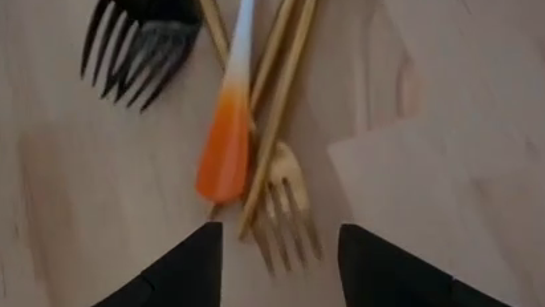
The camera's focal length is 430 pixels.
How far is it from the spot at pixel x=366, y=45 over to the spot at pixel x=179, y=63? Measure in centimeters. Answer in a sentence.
Measured in 3D, the distance from the spot at pixel x=366, y=45 to the spot at pixel x=179, y=63 is 8.6 centimeters.

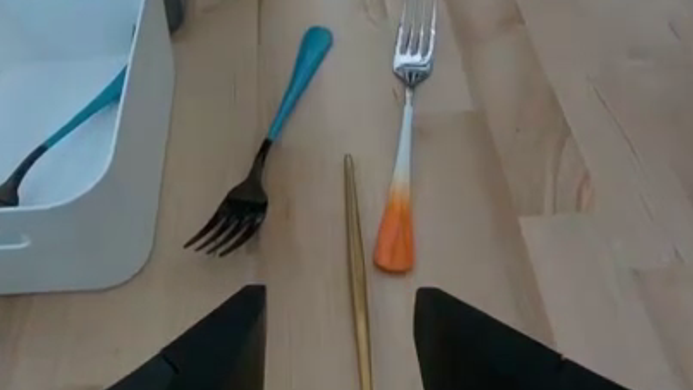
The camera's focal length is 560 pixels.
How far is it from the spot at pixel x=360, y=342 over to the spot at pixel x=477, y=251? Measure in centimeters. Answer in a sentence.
Measured in 3D, the distance from the spot at pixel x=360, y=342 to the spot at pixel x=477, y=251 is 7.9 centimeters.

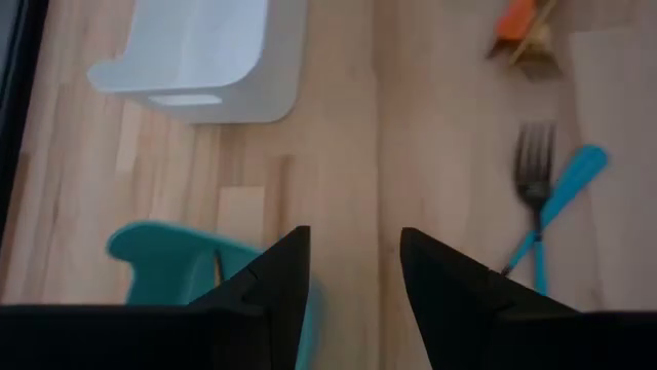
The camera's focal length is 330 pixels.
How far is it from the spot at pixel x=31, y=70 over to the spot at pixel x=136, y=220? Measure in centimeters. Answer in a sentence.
Measured in 3D, the distance from the spot at pixel x=31, y=70 to the spot at pixel x=136, y=220 is 24.0 centimeters.

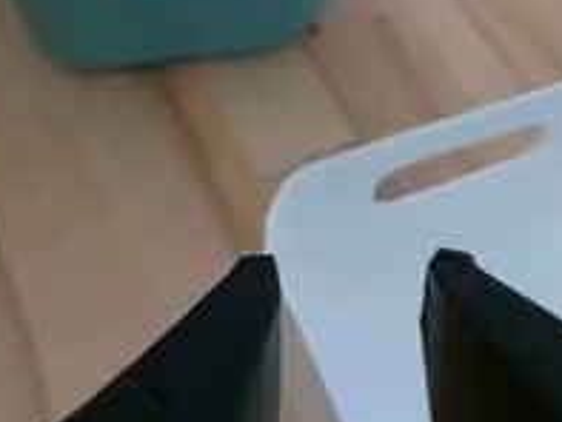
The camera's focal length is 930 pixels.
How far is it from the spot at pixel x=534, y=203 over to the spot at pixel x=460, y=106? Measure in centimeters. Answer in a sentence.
Measured in 3D, the distance from the spot at pixel x=534, y=203 to the spot at pixel x=460, y=106 is 6.7 centimeters.

